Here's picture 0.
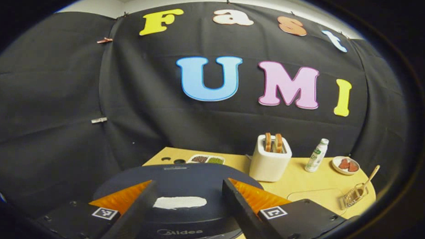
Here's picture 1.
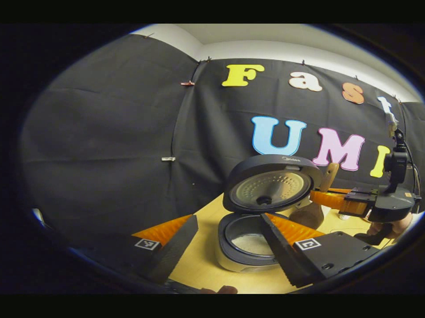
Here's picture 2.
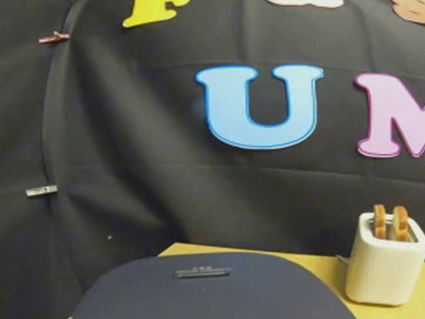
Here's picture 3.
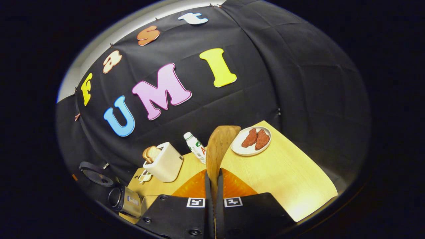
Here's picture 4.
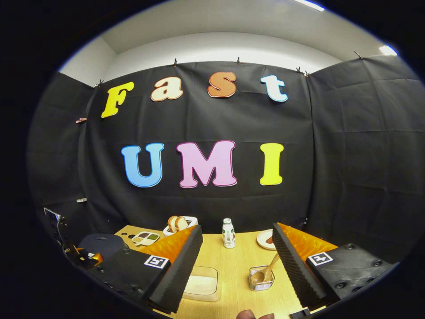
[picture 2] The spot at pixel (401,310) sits 15.2 inches from the camera.
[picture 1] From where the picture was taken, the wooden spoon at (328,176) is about 12.2 inches away.
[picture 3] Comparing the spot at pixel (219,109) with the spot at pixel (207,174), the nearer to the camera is the spot at pixel (207,174).
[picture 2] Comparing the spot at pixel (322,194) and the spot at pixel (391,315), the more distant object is the spot at pixel (322,194).
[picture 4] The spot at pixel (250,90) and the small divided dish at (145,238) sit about 52.1 inches from each other.
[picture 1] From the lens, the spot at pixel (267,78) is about 29.1 inches away.
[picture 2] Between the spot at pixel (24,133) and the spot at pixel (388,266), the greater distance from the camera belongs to the spot at pixel (24,133).
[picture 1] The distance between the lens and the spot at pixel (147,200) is 37.0 inches.
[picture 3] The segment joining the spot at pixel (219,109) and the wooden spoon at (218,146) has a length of 23.6 inches.
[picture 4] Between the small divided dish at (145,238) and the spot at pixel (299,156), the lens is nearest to the small divided dish at (145,238).
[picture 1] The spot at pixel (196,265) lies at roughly 11.6 inches from the camera.
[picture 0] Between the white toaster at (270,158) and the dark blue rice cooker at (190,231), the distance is 16.8 inches.
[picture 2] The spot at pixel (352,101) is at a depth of 27.9 inches.
